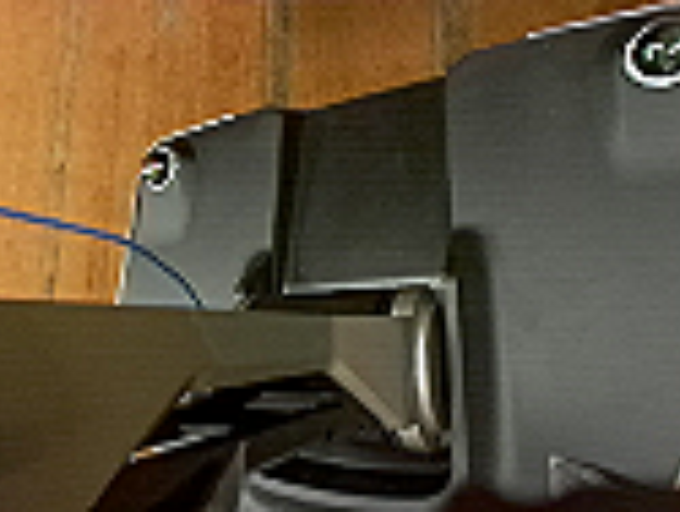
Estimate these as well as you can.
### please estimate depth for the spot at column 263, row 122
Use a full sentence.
The spot at column 263, row 122 has a depth from the camera of 567 millimeters.

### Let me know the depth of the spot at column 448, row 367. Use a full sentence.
The distance between the lens and the spot at column 448, row 367 is 377 millimeters.

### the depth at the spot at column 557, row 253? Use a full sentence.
Looking through the camera, the spot at column 557, row 253 is about 397 millimeters away.

